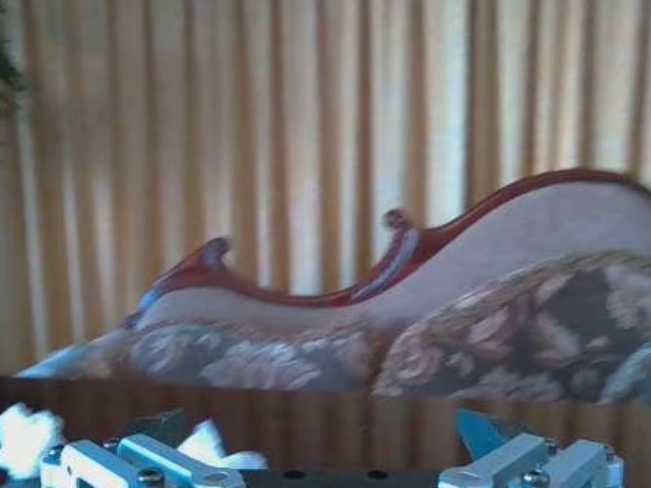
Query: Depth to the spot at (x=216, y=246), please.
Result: about 1.85 m
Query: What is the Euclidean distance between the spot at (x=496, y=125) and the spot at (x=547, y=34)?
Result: about 0.36 m
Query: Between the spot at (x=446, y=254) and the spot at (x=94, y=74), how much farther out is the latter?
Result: about 0.70 m
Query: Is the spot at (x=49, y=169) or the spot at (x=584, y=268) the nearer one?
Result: the spot at (x=584, y=268)
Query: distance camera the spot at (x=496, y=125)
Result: about 2.23 m
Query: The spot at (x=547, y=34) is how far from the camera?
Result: about 2.20 m
